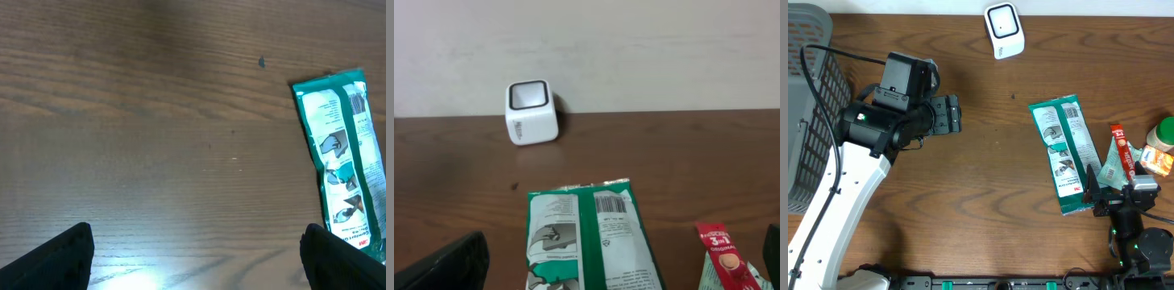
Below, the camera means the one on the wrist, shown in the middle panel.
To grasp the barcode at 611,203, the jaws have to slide left.
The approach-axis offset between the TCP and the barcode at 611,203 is 0.207 meters.
